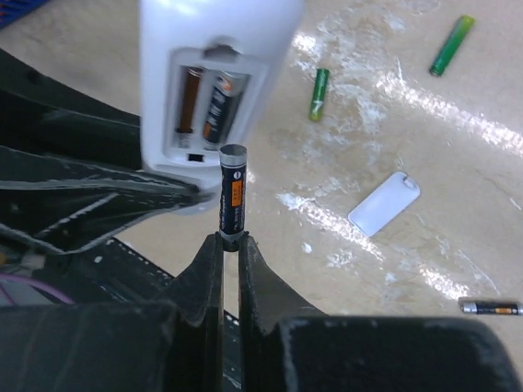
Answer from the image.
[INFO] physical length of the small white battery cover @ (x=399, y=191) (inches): 2.4
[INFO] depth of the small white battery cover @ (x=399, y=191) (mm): 303
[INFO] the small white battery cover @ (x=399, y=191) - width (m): 0.028
